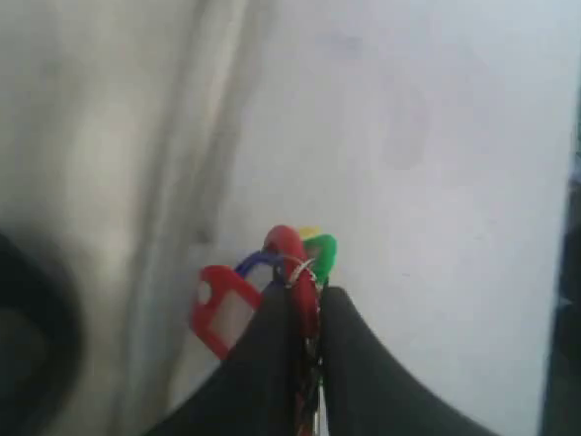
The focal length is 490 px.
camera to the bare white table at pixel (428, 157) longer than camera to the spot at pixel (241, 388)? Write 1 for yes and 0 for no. 1
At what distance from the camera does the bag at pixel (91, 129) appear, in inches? Close to 8.9 inches.
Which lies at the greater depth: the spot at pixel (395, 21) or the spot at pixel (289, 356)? That's the spot at pixel (395, 21).
